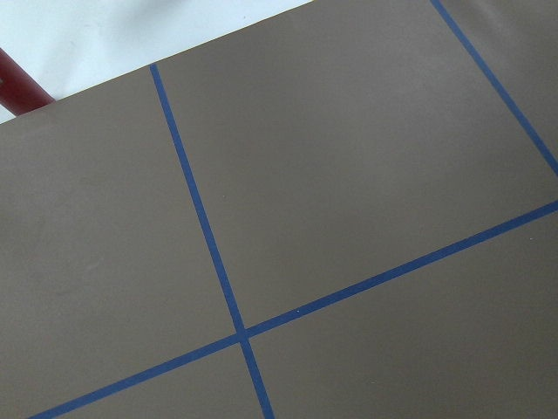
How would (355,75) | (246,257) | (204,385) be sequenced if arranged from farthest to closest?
(355,75) > (246,257) > (204,385)

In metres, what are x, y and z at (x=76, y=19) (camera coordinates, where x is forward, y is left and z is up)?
(0.701, 0.353, 0.334)

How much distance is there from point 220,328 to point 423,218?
258 millimetres

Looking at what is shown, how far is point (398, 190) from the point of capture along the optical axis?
475 millimetres

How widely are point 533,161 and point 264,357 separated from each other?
37.7 centimetres

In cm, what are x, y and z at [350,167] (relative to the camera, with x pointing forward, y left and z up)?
(49.1, -8.5, 5.4)

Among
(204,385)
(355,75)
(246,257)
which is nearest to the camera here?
(204,385)

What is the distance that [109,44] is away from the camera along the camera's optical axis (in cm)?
67.2

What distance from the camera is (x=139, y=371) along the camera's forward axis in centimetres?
43.8

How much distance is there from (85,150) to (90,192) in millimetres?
63

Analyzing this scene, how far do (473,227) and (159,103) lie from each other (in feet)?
1.40

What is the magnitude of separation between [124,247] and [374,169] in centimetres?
31.5

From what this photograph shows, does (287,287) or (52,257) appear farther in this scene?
(52,257)

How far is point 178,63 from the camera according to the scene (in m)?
0.57

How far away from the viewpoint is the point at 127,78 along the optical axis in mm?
574

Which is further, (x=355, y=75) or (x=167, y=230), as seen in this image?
(x=355, y=75)

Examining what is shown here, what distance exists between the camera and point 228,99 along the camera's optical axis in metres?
0.54

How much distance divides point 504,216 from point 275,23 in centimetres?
39.7

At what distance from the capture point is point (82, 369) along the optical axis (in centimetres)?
44.5

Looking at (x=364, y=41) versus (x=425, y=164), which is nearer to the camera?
(x=425, y=164)

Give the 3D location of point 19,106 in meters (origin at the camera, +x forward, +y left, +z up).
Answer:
(0.578, 0.372, 0.150)

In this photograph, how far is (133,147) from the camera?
0.53m

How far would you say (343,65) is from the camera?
0.54 meters
